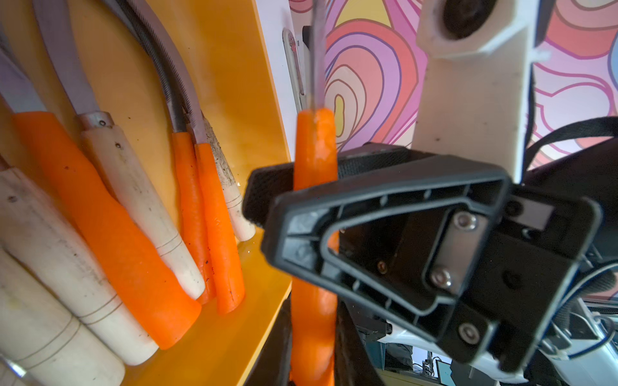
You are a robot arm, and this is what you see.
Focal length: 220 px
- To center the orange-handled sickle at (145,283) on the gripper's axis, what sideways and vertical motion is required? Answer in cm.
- 10.4 cm to the left; 2.3 cm down
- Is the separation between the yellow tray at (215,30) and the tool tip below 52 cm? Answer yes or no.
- yes
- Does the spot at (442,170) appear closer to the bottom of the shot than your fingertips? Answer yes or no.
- no
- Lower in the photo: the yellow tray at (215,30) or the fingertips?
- the fingertips
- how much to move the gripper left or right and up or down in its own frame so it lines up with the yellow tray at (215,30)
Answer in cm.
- 8.9 cm to the left; 12.3 cm up
